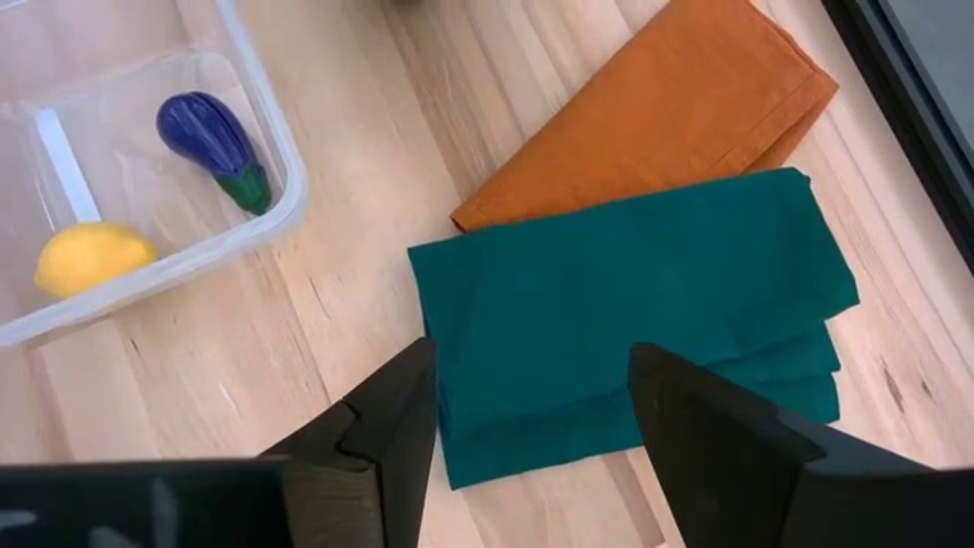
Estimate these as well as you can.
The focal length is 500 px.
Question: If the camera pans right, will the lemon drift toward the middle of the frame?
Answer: No.

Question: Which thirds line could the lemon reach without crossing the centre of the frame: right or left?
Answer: Left.

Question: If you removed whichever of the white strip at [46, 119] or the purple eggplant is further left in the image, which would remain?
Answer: The purple eggplant.

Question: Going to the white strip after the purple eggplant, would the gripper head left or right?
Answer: Left.

